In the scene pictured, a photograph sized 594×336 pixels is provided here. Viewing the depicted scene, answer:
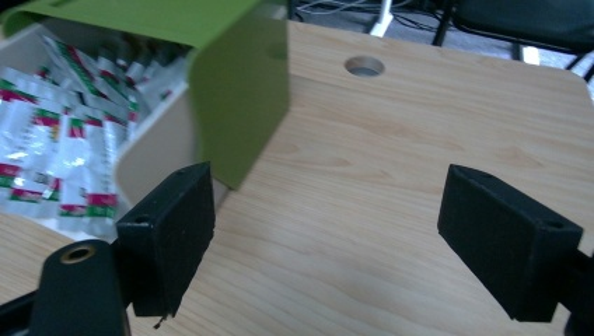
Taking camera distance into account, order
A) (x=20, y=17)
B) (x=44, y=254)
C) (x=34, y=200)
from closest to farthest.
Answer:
(x=34, y=200), (x=20, y=17), (x=44, y=254)

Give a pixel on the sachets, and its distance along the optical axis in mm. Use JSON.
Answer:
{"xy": [56, 140], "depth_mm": 190}

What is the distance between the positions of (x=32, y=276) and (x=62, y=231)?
84 mm

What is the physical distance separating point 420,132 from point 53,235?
331 millimetres

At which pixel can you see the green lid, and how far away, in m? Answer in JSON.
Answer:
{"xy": [238, 84], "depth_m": 0.209}

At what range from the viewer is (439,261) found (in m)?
0.217

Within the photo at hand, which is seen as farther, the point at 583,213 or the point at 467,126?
the point at 467,126

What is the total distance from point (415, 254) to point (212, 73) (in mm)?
184

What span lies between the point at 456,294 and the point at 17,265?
30.7cm

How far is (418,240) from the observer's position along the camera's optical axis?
227 mm

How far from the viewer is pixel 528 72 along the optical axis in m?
0.374

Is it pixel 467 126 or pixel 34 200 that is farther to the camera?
pixel 467 126

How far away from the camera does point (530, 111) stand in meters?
0.324

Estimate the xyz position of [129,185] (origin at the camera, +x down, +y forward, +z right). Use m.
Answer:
(0.008, 0.142, -0.078)

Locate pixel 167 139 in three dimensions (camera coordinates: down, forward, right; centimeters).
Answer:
(-1.5, 16.1, -6.8)

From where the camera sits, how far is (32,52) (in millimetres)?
203

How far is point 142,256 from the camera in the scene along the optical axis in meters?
0.065

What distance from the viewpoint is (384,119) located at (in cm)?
31.7

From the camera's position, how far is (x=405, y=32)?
1.701m
